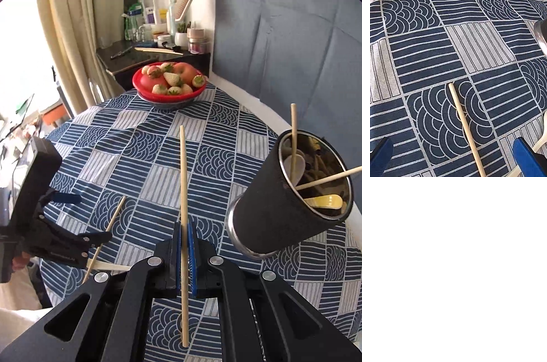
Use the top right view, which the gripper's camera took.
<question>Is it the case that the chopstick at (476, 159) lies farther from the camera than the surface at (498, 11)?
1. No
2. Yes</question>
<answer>1</answer>
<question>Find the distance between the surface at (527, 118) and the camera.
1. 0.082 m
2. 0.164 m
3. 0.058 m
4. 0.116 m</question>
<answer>2</answer>
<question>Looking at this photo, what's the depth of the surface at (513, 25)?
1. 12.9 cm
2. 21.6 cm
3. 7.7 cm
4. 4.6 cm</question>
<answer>2</answer>
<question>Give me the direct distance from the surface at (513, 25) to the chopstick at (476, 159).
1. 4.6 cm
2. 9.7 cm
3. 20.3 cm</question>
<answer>3</answer>
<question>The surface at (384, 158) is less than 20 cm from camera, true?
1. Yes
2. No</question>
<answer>1</answer>
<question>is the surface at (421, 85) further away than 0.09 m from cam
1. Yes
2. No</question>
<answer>1</answer>
